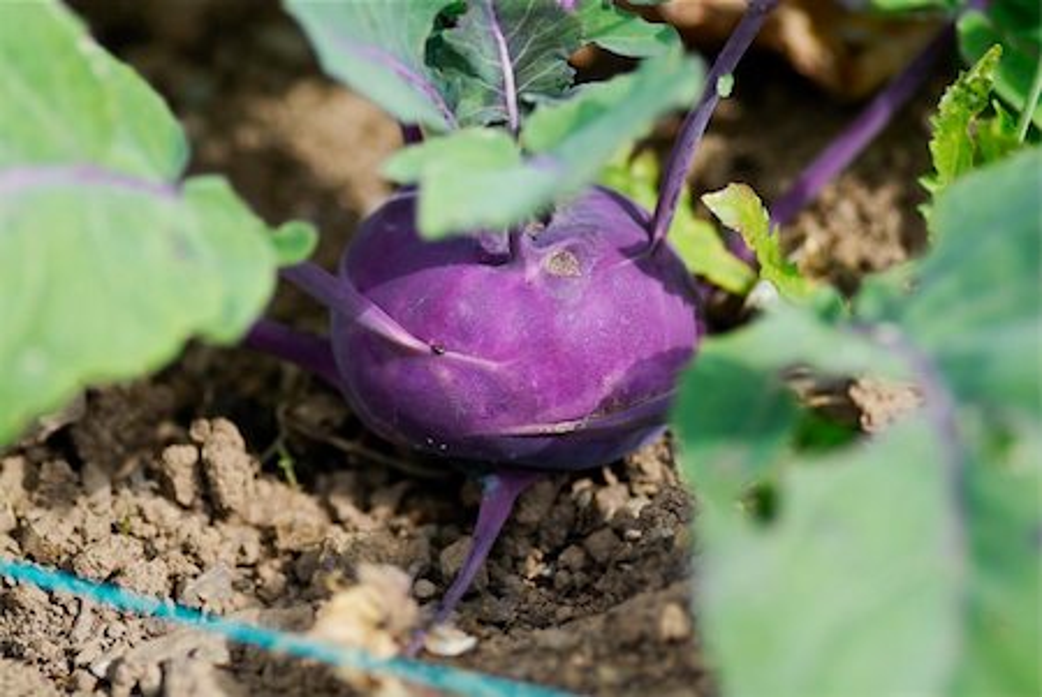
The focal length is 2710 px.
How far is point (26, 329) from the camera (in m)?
0.537
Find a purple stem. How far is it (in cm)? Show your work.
Position in the image: (860, 130)
Endpoints: (774, 223), (952, 26)
Apparent span = sqrt((952 - 774)**2 + (223 - 26)**2) = 266 px
True span ~ 7.3 cm
Depth = focal length * true span / apparent span = 2710 * 7.3 / 266 = 74.4 cm
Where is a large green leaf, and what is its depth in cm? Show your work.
Position in the image: (547, 149)
Endpoints: (420, 209), (700, 75)
Apparent span = sqrt((700 - 420)**2 + (209 - 75)**2) = 310 px
True span ~ 6.3 cm
Depth = focal length * true span / apparent span = 2710 * 6.3 / 310 = 55.1 cm
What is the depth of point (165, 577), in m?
0.660
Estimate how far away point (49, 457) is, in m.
0.705
